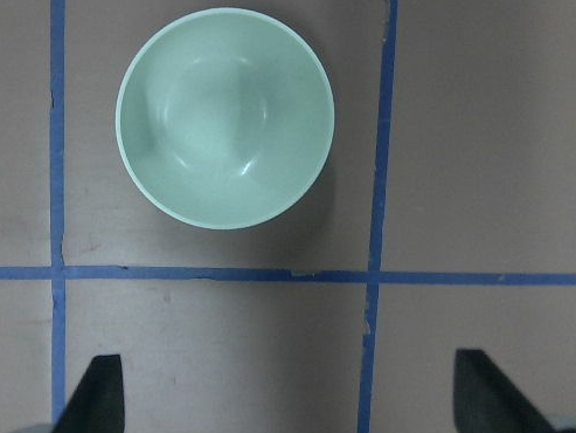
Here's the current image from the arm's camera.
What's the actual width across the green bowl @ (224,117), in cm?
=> 13.9
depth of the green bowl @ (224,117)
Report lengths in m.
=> 0.394
